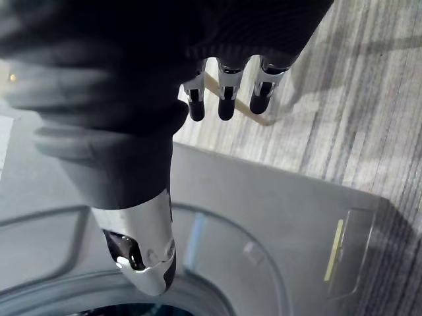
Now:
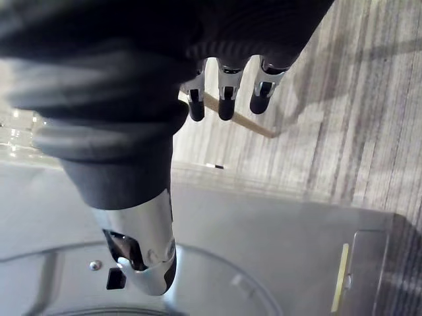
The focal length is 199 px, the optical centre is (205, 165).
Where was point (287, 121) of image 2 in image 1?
[282, 110]
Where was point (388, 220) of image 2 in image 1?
[374, 203]
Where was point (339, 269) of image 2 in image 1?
[333, 243]
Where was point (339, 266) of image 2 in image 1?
[334, 240]
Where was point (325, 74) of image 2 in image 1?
[323, 65]
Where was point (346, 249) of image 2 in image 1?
[341, 224]
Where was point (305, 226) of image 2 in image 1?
[309, 201]
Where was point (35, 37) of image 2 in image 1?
on the gripper
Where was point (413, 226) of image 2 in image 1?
[396, 208]
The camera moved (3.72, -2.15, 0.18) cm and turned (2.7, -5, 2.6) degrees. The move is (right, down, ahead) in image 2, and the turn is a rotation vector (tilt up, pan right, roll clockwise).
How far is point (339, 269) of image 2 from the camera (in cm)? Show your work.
Same point in image 1: (333, 243)
Lens distortion: small
With the camera's turn undone = (333, 243) rotated by (-2.7, 5, -2.6) degrees = (366, 253)
Shift in x = 366 - 339 = 27 px
Pixels from centre = 366 - 205 = 161 px
Depth = (focal length * move right - pixels from centre * move ahead) / shift = (199 * 3.72 - 161 * 0.18) / 27 = (740.28 - 28.98) / 27 = 711.3 / 27 = 26.3 cm
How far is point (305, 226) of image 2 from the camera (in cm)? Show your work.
Same point in image 1: (309, 201)
Lens distortion: small
With the camera's turn undone = (309, 201) rotated by (-2.7, 5, -2.6) degrees = (335, 207)
Shift in x = 335 - 305 = 30 px
Pixels from centre = 335 - 205 = 130 px
Depth = (focal length * move right - pixels from centre * move ahead) / shift = (199 * 3.72 - 130 * 0.18) / 30 = (740.28 - 23.4) / 30 = 716.88 / 30 = 23.9 cm
